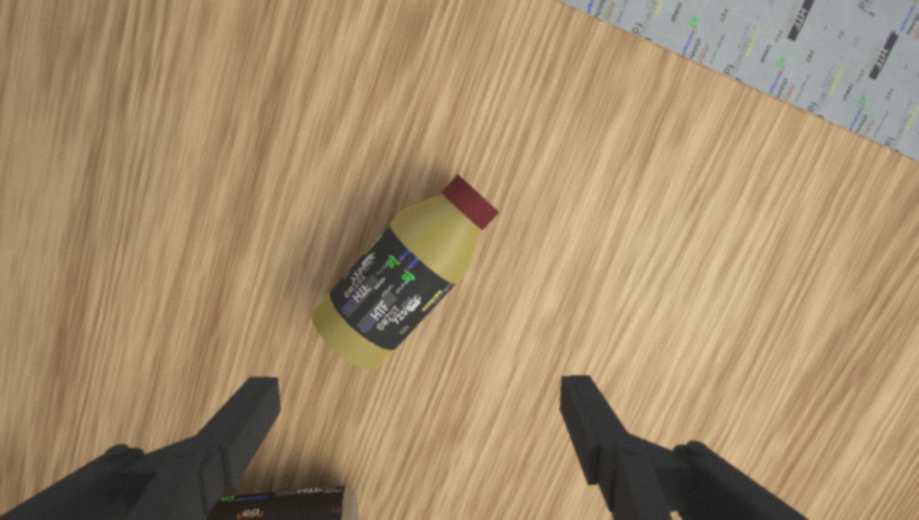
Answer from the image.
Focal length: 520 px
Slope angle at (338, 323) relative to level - 33°
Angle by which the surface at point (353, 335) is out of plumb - 81°
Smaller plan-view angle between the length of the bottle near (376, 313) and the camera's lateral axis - 47°
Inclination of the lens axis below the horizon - 73°
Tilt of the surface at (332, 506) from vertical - 5°
